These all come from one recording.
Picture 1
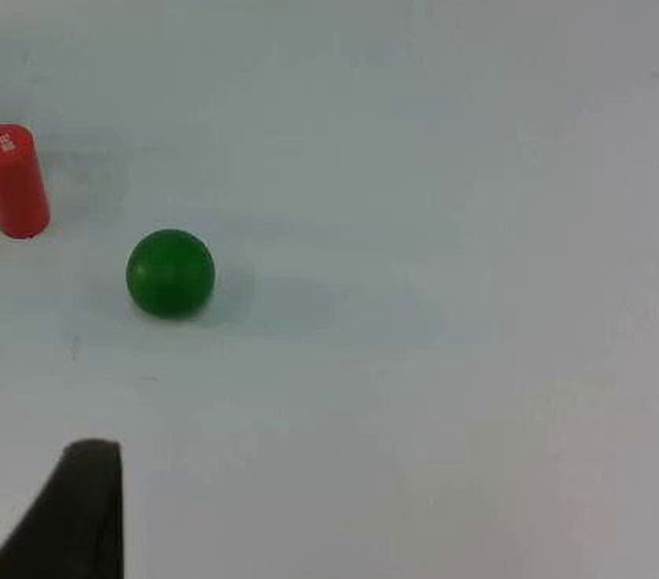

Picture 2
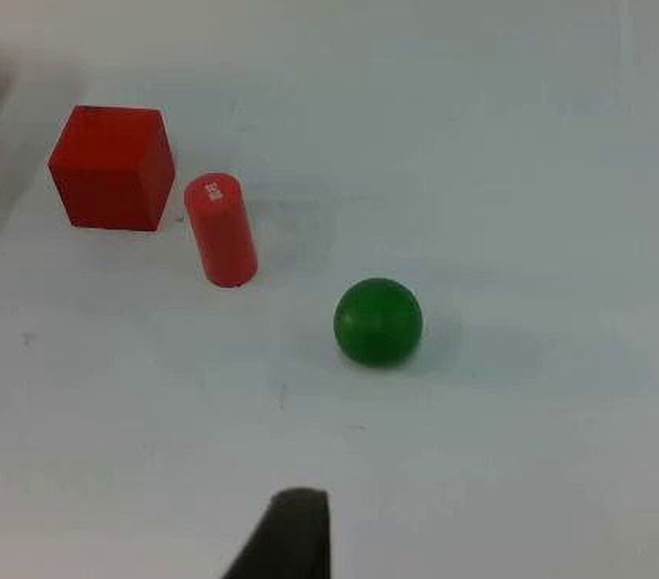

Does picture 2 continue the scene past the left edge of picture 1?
Yes.
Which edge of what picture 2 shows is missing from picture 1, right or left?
Left.
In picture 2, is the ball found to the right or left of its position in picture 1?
Right.
